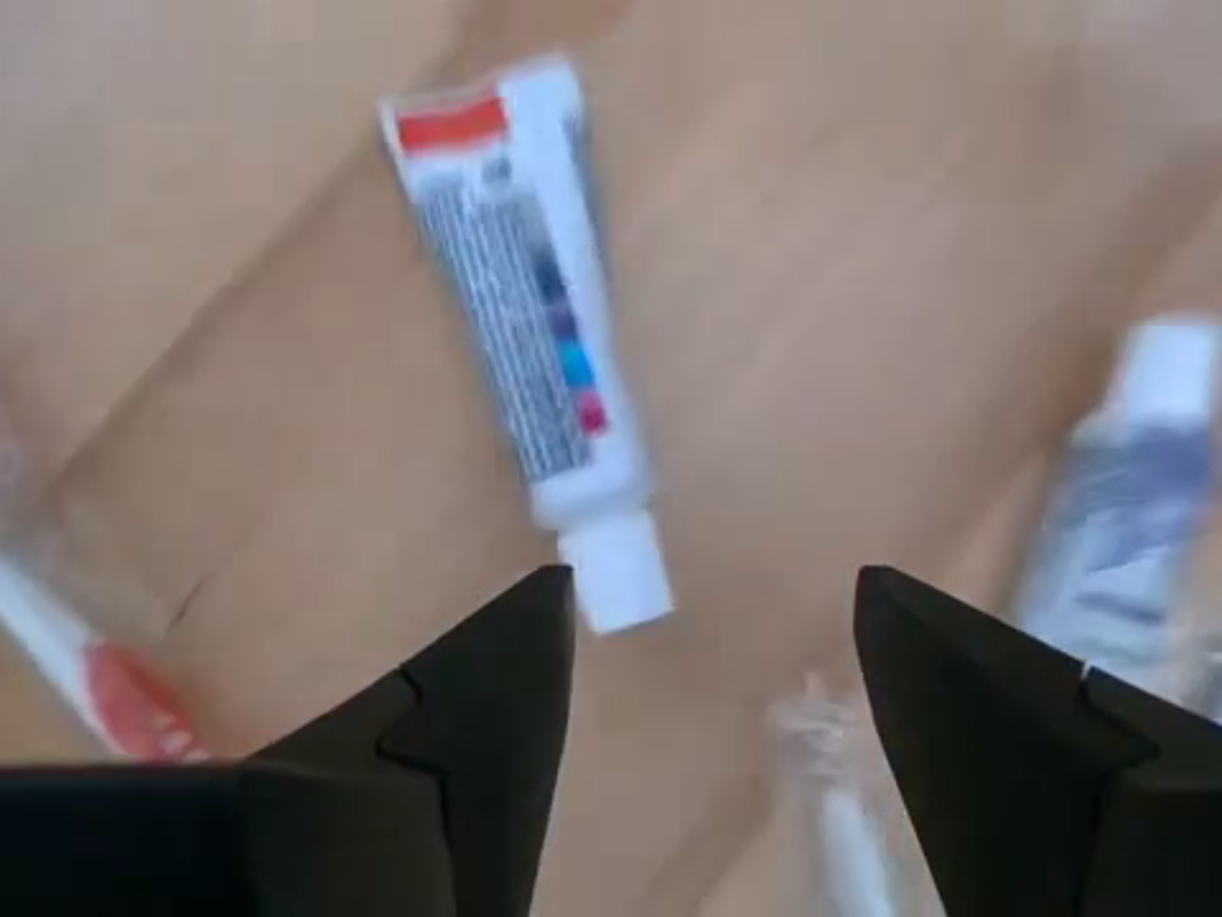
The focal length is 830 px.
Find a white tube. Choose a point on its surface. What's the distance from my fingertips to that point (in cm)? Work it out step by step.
Where the fingertips would meet: pixel (722, 610), depth: about 11.0 cm
White tube: pixel (525, 319), depth: about 13.9 cm
Forward = object depth - fingertip depth = 13.9 - 11.0 = 2.9 cm
Right of the fingertips: about -3.0 cm
Down from the fingertips: about -4.4 cm
Straight-line distance = sqrt(forward^2 + right^2 + down^2) = sqrt(2.9^2 + (-3.0)^2 + (-4.4)^2) = 6.1 cm
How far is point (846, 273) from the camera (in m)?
0.164
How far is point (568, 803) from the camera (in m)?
0.151
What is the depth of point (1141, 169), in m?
0.175
